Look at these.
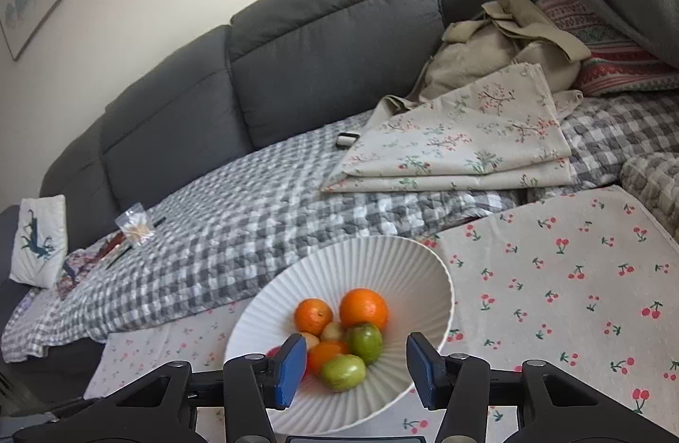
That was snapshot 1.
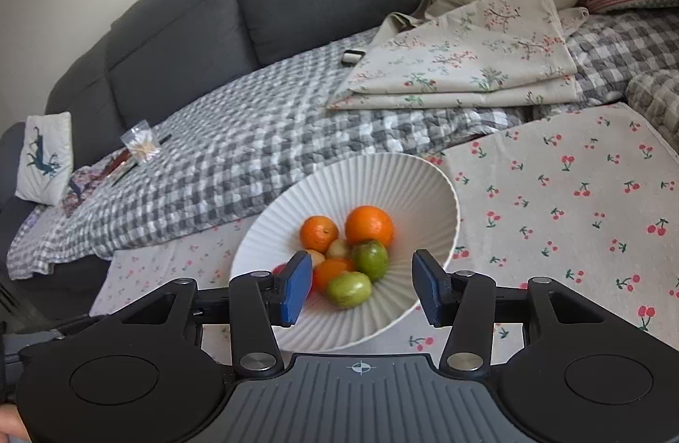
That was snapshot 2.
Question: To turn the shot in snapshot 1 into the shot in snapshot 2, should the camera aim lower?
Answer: yes

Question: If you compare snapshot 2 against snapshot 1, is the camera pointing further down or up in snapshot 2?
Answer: down

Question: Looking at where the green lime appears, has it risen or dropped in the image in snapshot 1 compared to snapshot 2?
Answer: dropped

